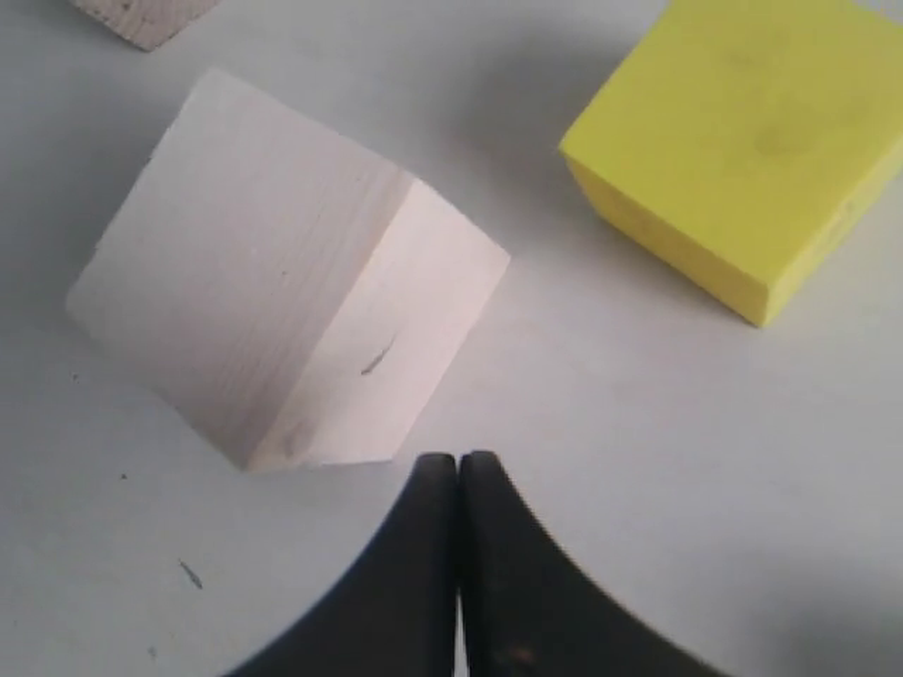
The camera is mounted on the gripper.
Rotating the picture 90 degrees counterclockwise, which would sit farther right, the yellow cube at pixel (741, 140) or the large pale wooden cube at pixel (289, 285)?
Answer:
the large pale wooden cube
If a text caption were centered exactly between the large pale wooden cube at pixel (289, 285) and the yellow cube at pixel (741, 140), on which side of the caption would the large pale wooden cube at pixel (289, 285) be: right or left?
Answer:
left
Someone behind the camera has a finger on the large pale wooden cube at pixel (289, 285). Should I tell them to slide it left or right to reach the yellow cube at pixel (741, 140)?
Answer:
right
